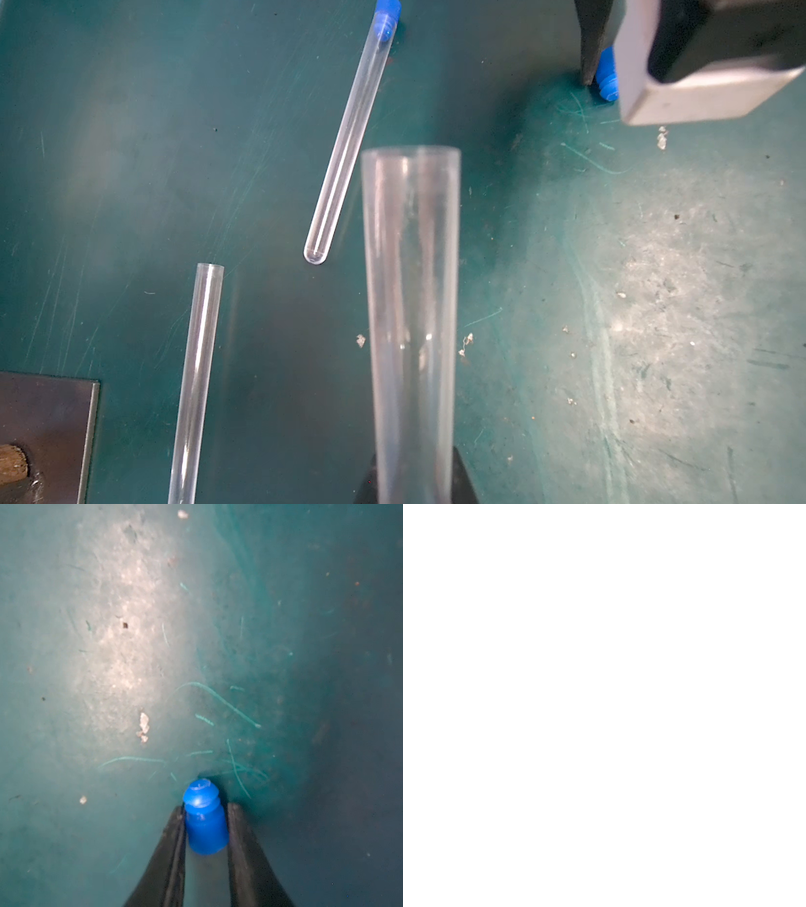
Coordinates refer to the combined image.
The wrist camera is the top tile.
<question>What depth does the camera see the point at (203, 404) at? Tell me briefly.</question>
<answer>Close to 20.4 cm.</answer>
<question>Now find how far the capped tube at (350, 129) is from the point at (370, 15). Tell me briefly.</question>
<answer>7.4 cm or so.</answer>
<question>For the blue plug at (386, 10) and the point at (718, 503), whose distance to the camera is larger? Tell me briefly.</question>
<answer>That's the blue plug at (386, 10).</answer>
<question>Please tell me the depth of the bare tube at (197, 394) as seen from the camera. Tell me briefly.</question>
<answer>20.6 cm, roughly.</answer>
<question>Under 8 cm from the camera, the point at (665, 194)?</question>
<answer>no</answer>
